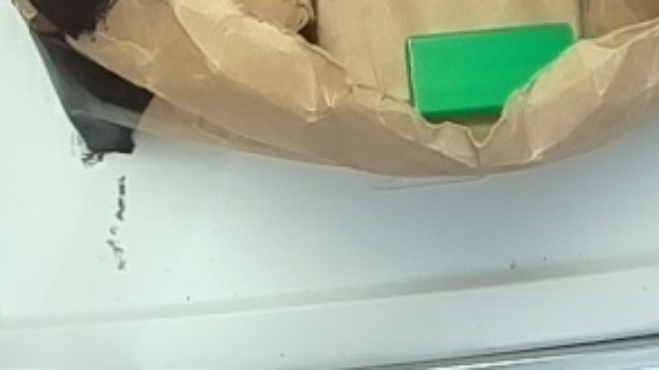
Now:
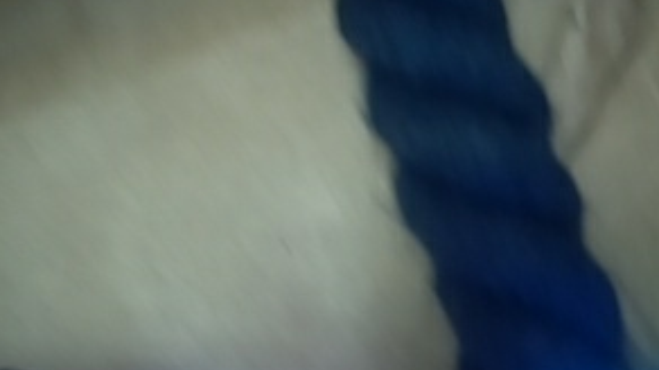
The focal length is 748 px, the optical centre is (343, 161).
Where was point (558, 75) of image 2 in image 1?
out of view
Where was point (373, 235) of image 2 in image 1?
out of view
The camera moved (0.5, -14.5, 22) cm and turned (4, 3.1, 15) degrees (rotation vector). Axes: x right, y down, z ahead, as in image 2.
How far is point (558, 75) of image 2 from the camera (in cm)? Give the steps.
Match in image 1: out of view, so can't triangulate
Depth ≈ 8.4 cm
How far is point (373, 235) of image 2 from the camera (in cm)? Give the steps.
Match in image 1: out of view, so can't triangulate
Depth ≈ 8.3 cm
